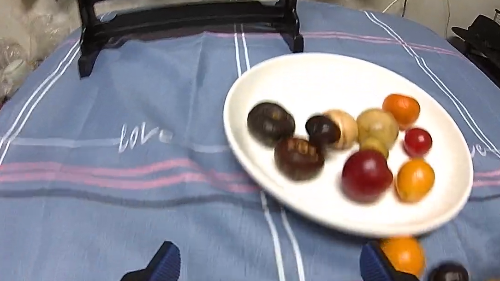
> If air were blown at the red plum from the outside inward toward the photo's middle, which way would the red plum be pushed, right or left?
Left.
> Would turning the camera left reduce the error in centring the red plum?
No.
